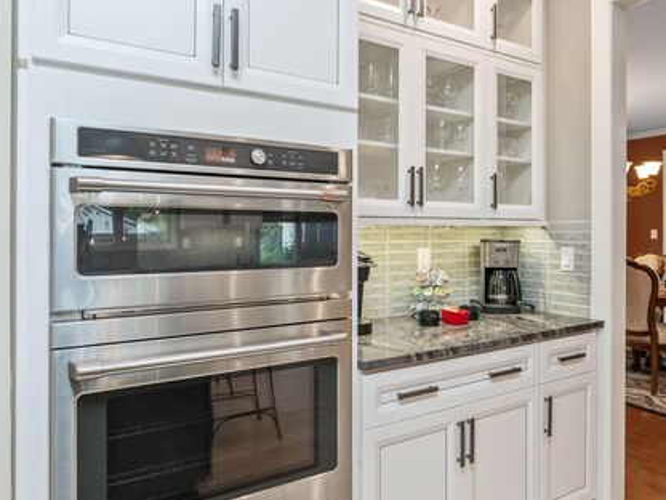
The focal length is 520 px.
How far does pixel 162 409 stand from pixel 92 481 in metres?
0.21

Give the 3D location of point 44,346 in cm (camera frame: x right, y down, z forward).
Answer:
(-65, 22, 127)

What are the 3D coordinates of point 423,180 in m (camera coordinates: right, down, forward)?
(0.39, -0.30, 2.20)

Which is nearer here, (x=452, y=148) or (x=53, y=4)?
(x=53, y=4)

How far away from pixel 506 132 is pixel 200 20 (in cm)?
161

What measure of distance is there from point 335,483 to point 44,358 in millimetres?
879

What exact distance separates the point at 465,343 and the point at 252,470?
85 centimetres

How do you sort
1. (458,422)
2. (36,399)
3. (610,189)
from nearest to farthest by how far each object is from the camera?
(36,399) < (458,422) < (610,189)

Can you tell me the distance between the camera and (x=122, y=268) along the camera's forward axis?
1.34 meters

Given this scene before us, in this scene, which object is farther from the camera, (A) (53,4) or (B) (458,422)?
(B) (458,422)

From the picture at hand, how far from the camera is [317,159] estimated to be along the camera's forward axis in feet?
5.21

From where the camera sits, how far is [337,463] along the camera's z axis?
161cm

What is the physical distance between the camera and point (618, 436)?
230cm

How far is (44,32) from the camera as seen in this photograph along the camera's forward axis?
1.28m

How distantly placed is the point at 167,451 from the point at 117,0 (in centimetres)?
113

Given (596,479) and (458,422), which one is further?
(596,479)

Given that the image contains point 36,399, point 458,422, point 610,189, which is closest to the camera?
point 36,399

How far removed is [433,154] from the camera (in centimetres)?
231

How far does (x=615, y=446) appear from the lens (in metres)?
2.28

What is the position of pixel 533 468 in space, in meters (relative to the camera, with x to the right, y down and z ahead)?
(0.82, 0.89, 2.03)

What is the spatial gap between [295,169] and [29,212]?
66 centimetres

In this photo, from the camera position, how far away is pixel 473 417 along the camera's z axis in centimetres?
187

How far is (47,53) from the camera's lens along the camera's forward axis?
4.22 feet
